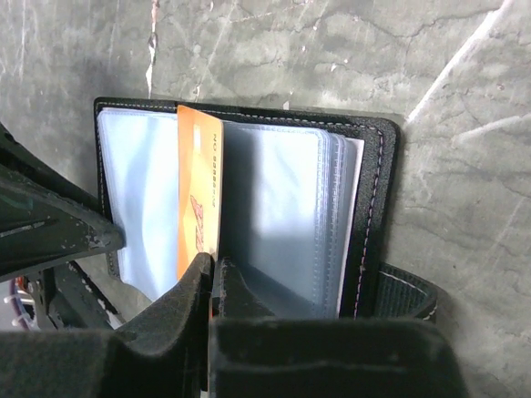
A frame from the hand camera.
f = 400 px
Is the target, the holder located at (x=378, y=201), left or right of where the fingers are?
right
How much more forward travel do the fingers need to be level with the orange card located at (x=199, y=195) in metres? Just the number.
0.024
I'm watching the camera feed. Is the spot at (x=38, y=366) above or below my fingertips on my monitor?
below
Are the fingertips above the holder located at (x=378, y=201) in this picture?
no
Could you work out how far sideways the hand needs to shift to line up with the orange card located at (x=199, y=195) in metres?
left: 0.007
